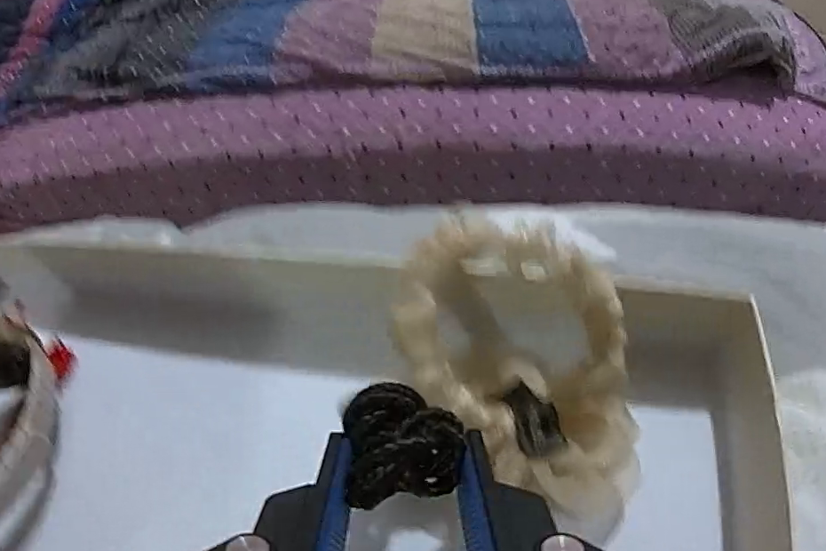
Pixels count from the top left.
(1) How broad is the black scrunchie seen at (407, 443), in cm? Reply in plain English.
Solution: From the image, the width of the black scrunchie seen at (407, 443) is estimated at 2.4cm.
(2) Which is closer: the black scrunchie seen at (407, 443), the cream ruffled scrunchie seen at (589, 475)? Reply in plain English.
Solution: Weighing the black scrunchie seen at (407, 443) against the cream ruffled scrunchie seen at (589, 475) for camera distance, the nearer is the black scrunchie.
